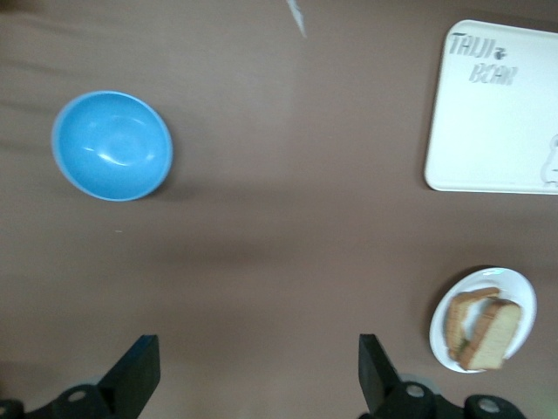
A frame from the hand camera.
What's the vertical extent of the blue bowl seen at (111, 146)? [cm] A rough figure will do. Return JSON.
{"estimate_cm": 5}

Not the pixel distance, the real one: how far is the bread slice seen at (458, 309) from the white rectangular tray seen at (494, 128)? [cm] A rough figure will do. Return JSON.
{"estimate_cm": 32}

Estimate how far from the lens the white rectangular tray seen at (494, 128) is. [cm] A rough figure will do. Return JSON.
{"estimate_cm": 57}

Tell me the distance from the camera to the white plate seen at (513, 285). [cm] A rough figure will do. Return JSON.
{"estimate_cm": 64}

